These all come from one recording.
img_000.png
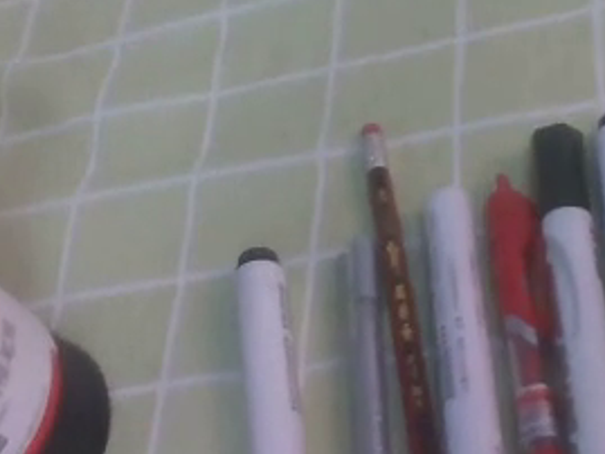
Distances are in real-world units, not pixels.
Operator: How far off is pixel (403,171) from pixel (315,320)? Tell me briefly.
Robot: Roughly 2.2 in in a straight line.
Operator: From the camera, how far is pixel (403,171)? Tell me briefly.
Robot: Its depth is about 17.0 in.
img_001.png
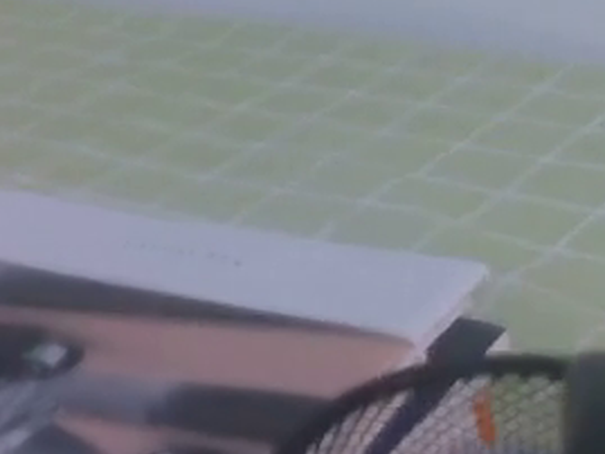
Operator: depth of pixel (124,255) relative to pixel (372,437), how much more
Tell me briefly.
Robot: 6.1 in more distance.
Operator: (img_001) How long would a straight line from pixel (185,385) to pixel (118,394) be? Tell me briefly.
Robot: Close to 0.7 in.
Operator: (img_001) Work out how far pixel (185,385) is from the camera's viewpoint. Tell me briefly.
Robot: 14.4 in or so.
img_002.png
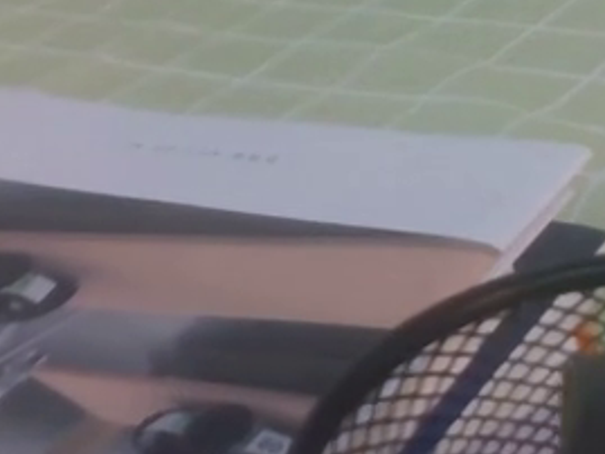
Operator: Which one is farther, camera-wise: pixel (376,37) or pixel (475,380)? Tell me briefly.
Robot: pixel (376,37)
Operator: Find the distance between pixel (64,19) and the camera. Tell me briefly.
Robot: I'd estimate 26.7 in.
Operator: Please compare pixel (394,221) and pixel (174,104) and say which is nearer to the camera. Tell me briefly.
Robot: Pixel (394,221) is nearer.
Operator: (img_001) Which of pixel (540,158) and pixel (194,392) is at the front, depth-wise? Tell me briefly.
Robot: That would be pixel (194,392).
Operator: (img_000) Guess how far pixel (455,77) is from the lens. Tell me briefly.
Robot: 17.5 in.
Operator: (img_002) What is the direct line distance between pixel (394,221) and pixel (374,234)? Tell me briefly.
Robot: Roughly 0.3 in in a straight line.
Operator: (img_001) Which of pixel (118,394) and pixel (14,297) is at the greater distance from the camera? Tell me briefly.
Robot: My answer is pixel (14,297).
